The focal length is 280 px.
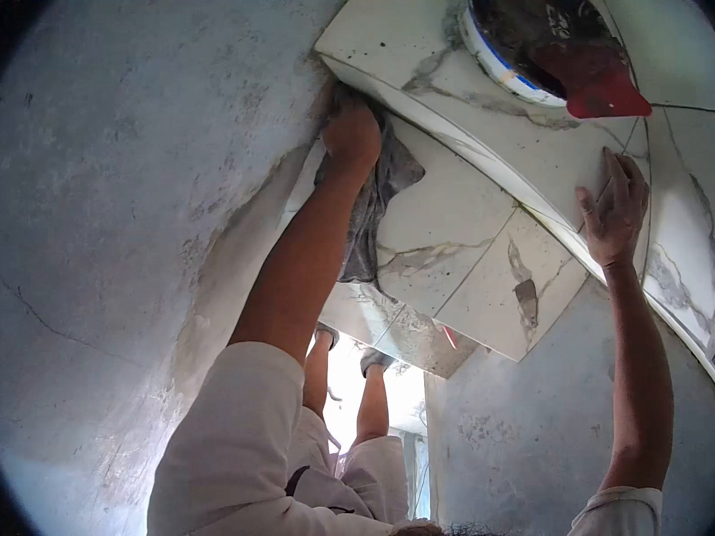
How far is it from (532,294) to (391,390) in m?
2.442

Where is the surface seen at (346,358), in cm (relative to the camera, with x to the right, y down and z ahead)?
(-10.4, 77.6, 227.0)

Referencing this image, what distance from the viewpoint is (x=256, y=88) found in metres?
0.189

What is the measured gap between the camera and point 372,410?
86.3 centimetres

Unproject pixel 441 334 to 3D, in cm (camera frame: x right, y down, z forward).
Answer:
(26.1, 20.6, 80.8)

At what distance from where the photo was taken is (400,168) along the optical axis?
41.7cm

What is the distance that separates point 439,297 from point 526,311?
216 mm

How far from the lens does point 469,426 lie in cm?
64.9

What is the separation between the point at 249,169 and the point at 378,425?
83.8 centimetres

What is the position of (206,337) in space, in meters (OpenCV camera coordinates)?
(-0.247, 0.111, 0.387)

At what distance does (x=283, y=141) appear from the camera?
326 mm

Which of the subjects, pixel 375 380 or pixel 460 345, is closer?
pixel 460 345

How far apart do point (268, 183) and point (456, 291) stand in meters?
0.402

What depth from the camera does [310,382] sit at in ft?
2.632

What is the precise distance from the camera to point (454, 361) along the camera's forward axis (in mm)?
852

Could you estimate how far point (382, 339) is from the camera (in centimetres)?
85.5

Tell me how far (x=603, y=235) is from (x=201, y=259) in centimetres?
46.3

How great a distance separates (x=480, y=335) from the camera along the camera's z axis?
57.0 cm

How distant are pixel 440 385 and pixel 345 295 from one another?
507 millimetres
